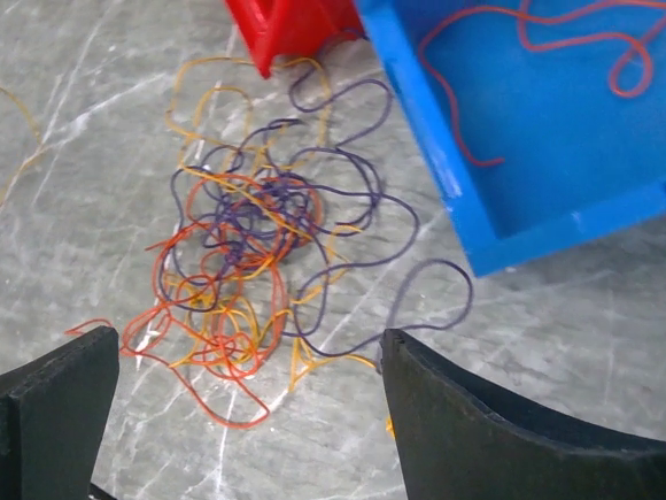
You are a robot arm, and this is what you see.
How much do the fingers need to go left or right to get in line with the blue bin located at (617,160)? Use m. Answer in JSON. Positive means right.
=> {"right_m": 0.180}
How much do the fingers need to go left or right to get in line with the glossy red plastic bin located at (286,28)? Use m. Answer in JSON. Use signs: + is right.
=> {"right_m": 0.016}
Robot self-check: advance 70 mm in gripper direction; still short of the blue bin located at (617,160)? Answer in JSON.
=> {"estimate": true}
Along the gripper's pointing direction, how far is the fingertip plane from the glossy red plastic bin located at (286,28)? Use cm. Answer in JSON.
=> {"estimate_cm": 18.6}
